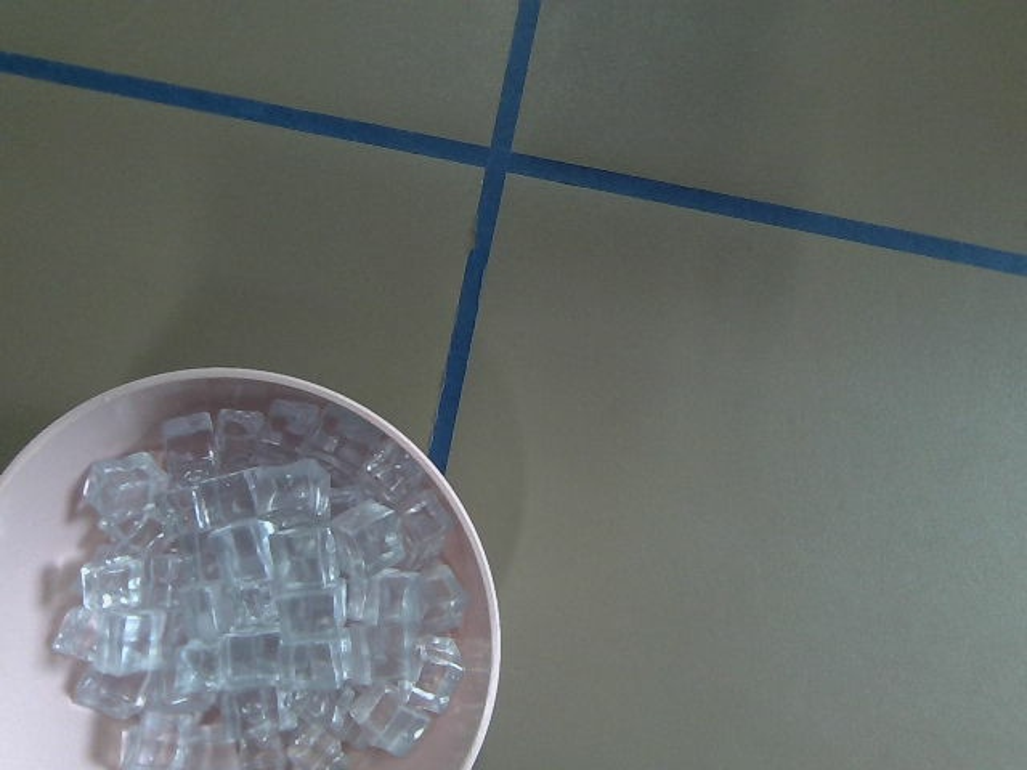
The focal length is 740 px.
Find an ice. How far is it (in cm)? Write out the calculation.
Position in the image: (186, 433)
Edge pixels: (185, 416), (193, 482)
Apparent size = sqrt((193 - 185)^2 + (482 - 416)^2) = 66 px
Physical size ≈ 2.8 cm
Depth = focal length * physical size / apparent size = 740 * 2.8 / 66 = 31.4 cm
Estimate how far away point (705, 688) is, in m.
0.37
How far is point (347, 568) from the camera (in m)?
0.31
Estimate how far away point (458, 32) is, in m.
0.36
